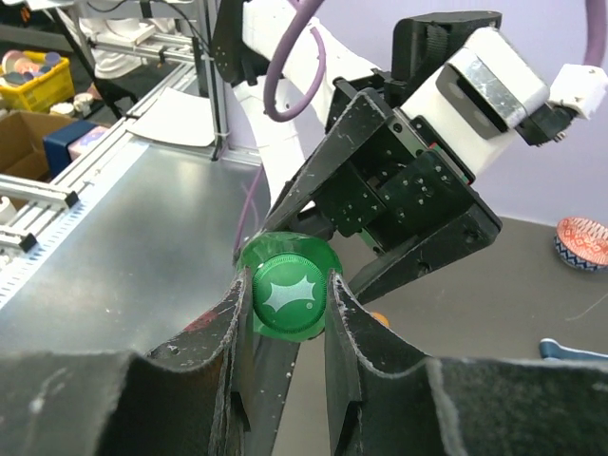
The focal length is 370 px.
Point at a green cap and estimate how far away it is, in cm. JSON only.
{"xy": [290, 285], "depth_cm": 13.9}
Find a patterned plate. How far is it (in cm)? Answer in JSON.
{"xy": [581, 237], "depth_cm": 70.8}
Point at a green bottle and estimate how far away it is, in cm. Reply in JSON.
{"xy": [290, 265], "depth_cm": 13.9}
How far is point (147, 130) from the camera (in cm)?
89.8
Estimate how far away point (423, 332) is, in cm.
59.6
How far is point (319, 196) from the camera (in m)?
0.27
